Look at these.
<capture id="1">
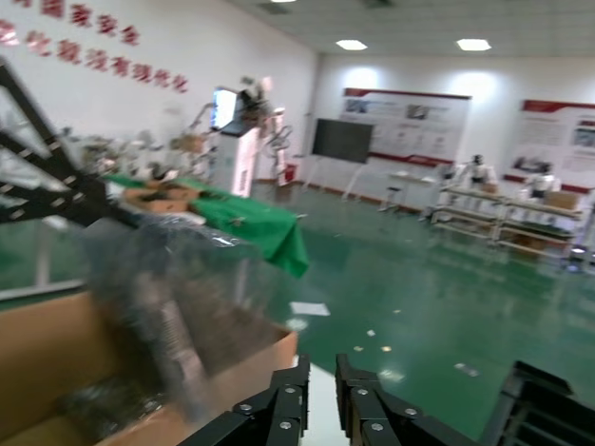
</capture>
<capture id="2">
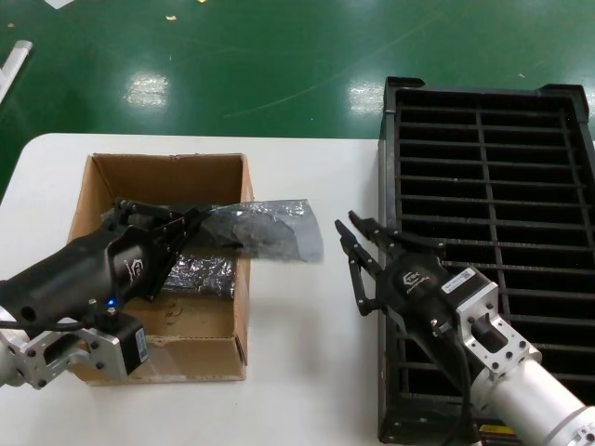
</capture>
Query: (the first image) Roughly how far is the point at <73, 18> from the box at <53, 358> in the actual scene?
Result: around 6.88 metres
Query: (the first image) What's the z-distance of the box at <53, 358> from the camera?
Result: around 0.46 metres
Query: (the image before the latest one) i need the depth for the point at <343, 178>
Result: around 8.71 metres
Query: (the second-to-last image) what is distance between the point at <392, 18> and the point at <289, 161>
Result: around 3.93 metres
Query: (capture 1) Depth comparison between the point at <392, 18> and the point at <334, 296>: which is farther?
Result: the point at <392, 18>
